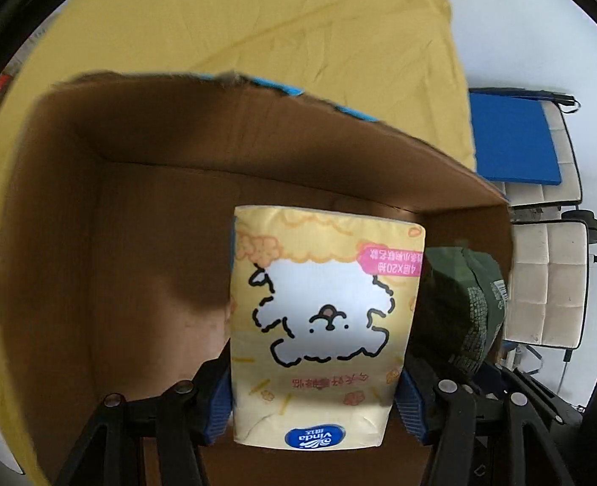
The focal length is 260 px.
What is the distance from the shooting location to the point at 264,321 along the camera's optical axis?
80 mm

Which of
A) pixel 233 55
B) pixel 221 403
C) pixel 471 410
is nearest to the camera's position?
pixel 471 410

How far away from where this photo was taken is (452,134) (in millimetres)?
322

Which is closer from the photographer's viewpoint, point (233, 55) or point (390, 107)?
point (233, 55)

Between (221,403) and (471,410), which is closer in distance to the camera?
(471,410)

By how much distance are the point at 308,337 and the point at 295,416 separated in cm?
3.4

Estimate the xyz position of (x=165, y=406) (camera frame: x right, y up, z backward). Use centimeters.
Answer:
(-4.2, -4.8, -6.0)

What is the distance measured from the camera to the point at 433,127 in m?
0.306

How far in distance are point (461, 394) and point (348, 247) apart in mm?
63

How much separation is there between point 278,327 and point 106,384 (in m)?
0.178

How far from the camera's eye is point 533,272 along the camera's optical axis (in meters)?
0.572

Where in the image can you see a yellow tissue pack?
(324, 318)

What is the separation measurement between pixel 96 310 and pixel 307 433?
167 mm

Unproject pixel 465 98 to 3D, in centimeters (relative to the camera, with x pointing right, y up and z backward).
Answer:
(29.0, 26.8, -34.2)

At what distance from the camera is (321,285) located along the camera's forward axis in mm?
81

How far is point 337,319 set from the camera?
8.2 centimetres

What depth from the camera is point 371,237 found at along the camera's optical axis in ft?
0.266

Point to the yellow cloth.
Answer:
(269,29)

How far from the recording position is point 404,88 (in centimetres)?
29.4
